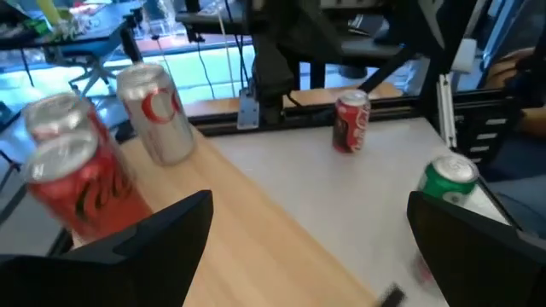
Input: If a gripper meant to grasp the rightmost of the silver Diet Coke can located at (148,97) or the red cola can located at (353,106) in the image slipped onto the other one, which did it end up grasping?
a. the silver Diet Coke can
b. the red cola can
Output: a.
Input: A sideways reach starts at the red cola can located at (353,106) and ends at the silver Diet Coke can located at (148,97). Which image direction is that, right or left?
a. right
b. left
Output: b.
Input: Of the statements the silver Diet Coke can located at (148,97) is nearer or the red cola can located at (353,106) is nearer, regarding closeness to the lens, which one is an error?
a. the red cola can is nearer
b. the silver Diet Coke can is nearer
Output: a.
